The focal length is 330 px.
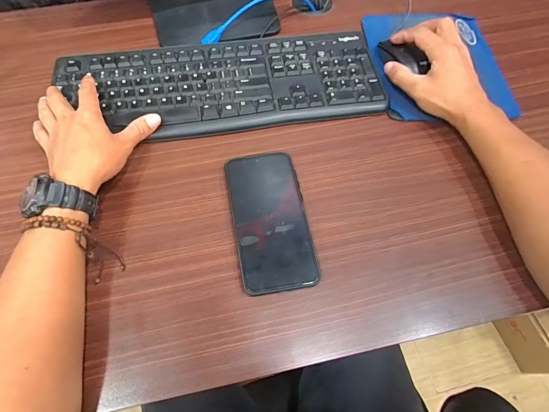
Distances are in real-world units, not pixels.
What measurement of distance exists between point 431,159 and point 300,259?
221mm

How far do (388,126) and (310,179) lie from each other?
0.139m

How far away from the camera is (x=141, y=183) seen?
379mm

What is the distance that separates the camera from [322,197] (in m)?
0.393

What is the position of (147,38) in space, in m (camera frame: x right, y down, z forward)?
(-0.196, -0.257, 0.489)

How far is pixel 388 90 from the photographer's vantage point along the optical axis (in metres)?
0.463

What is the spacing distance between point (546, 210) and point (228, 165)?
1.055ft

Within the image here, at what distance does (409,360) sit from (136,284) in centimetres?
99.2

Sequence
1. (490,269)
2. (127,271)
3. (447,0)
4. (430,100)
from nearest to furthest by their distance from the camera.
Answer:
(127,271)
(490,269)
(430,100)
(447,0)

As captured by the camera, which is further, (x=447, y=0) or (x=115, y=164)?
(x=447, y=0)

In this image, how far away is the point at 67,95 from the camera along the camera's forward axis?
0.401 meters

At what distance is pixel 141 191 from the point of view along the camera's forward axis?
37.5 centimetres

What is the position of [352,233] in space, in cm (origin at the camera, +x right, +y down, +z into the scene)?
(8.5, 3.1, 37.9)

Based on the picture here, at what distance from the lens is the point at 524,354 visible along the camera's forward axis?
106.0 centimetres

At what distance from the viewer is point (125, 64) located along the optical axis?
43.5 cm

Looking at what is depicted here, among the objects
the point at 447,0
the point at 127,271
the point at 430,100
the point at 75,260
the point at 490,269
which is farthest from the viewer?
the point at 447,0

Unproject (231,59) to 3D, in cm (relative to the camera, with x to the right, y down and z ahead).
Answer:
(-6.1, -20.3, 45.2)

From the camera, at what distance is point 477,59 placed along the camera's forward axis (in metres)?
0.536

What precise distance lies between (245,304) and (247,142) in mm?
198

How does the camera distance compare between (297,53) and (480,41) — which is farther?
(480,41)

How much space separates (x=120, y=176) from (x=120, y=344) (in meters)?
0.190

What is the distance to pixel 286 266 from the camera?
34.0 centimetres
